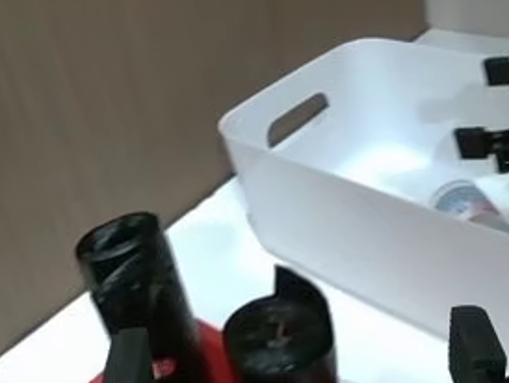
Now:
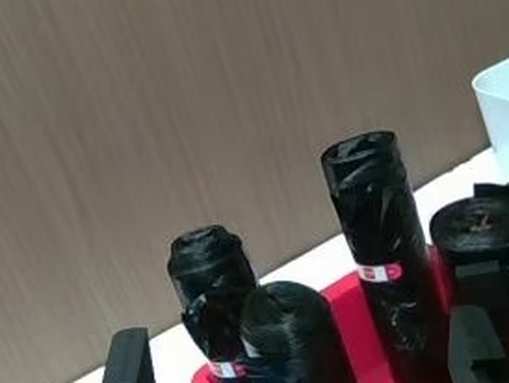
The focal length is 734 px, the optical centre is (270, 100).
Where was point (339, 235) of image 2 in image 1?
[82, 295]
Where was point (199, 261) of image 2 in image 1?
out of view
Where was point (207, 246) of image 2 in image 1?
out of view
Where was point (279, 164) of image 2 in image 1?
[10, 231]
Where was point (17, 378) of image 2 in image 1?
out of view
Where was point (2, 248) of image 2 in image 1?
out of view
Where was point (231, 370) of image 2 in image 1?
out of view
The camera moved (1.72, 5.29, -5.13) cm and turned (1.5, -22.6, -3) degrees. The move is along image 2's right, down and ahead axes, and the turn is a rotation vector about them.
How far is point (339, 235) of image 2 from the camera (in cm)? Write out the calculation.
Same point in image 1: (82, 295)
Lens distortion: small
Corrected for the turn = (82, 295) rotated by (-1.5, 22.6, 3) degrees = (366, 309)
Shift in y = 309 − 235 = 74 px
Pixels from centre = 309 − 100 = 209 px
Depth = (focal length × move down − pixels from centre × move ahead) ÷ shift = (734 × 5.29 − 209 × (-5.13)) ÷ 74 = (3882.86 − (-1072.17)) ÷ 74 = 4955.03 ÷ 74 = 67.0 cm
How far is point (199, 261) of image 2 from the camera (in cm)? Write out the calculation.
Same point in image 1: out of view, so can't triangulate
Estimated depth ≈ 38.2 cm
